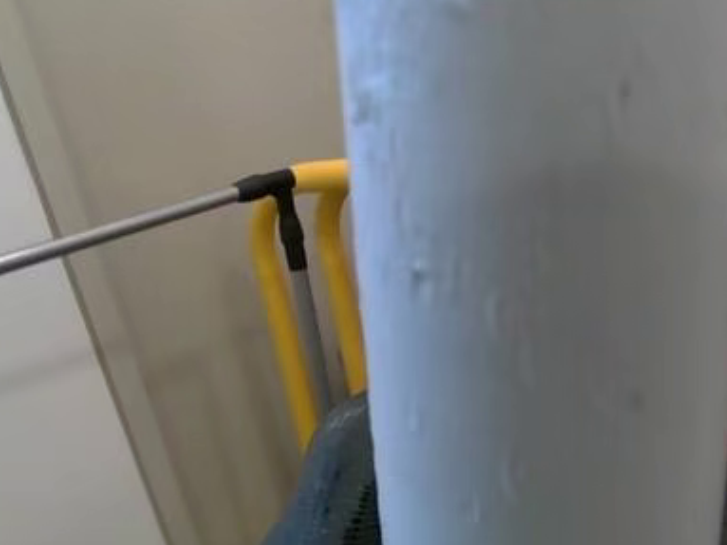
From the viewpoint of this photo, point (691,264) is 52mm away.
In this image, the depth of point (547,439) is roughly 54mm.
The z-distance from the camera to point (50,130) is 935mm.
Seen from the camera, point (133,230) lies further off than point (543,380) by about 709mm.
